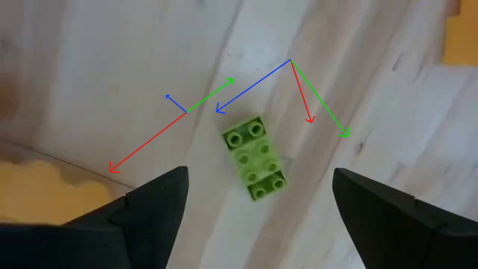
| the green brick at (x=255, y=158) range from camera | 17.4cm |
